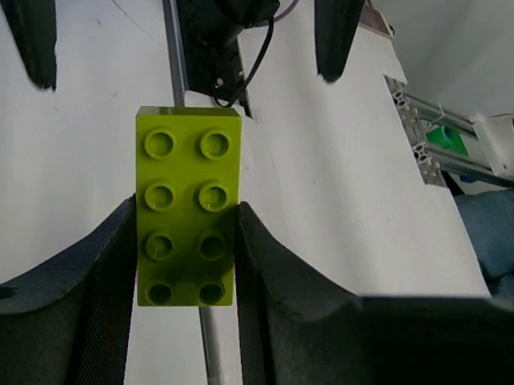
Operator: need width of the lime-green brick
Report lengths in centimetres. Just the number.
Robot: 3.0
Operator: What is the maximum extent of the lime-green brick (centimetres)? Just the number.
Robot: 6.2
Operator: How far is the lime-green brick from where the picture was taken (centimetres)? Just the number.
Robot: 13.4
